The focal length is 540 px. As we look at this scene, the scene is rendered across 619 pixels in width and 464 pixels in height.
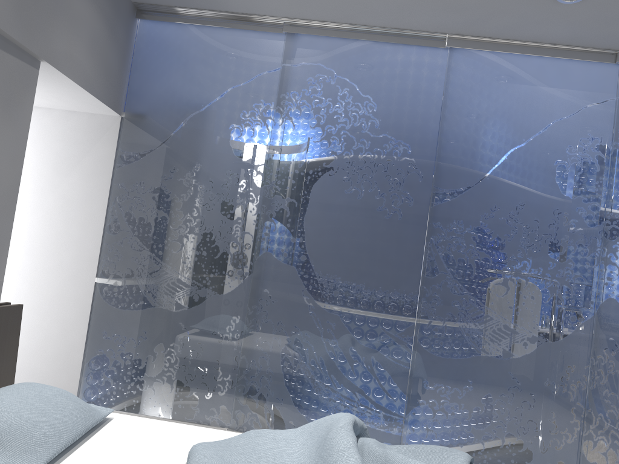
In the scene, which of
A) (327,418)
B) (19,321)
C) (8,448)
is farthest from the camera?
(19,321)

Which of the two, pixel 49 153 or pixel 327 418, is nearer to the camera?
pixel 327 418

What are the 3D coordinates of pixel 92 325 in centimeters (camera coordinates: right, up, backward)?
(-142, -62, -352)

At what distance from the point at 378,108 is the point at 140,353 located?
2220 millimetres

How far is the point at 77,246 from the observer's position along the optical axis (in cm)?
359

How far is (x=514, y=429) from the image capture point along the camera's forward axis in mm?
3247

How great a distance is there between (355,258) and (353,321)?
0.40 meters

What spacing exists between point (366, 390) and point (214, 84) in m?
2.22

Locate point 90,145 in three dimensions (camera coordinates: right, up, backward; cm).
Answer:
(-149, 59, -364)

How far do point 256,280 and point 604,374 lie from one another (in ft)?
7.18

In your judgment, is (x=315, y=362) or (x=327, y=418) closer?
(x=327, y=418)

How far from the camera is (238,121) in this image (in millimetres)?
3552

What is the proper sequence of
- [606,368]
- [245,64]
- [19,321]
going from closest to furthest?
[19,321]
[606,368]
[245,64]

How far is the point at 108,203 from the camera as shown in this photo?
3.61 m

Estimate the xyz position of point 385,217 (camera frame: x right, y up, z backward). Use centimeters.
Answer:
(49, 9, -342)

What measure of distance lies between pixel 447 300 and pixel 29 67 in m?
2.63

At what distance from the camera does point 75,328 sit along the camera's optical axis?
3.55 m

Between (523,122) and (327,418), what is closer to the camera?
(327,418)

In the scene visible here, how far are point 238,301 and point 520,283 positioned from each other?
177 cm

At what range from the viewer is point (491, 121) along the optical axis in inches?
133

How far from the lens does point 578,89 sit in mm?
3366

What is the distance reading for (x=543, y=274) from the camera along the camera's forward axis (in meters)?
3.30

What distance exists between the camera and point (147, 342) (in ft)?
11.5
